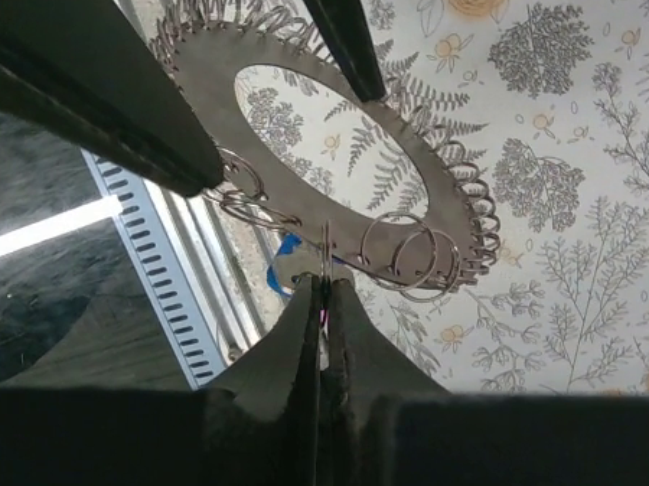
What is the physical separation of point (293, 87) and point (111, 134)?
0.315m

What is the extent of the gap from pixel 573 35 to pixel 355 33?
31.6 centimetres

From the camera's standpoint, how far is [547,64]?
35.7 cm

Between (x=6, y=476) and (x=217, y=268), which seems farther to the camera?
(x=217, y=268)

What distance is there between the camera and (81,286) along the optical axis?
48.6 cm

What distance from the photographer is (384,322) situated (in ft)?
1.461

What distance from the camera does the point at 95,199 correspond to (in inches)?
17.84

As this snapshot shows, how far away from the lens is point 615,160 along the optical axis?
1.216ft

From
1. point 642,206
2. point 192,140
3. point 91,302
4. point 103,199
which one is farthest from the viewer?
point 91,302

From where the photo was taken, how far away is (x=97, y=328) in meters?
0.499

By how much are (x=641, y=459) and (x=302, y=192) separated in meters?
0.133

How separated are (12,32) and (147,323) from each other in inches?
17.29

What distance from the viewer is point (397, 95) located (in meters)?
0.382

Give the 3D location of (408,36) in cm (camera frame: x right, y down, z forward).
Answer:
(5.6, -13.7, 36.6)

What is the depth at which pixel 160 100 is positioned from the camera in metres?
0.106

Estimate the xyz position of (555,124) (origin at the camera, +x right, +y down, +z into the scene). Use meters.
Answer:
(0.154, -0.079, 0.369)

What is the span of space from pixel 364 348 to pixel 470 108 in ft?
1.037

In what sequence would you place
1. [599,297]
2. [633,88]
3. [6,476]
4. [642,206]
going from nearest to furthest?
1. [6,476]
2. [633,88]
3. [642,206]
4. [599,297]

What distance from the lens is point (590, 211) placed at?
38.6 centimetres

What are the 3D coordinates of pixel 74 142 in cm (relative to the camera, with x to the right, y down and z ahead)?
(-4.1, -1.6, 9.1)

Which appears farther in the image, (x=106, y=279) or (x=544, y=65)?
(x=106, y=279)
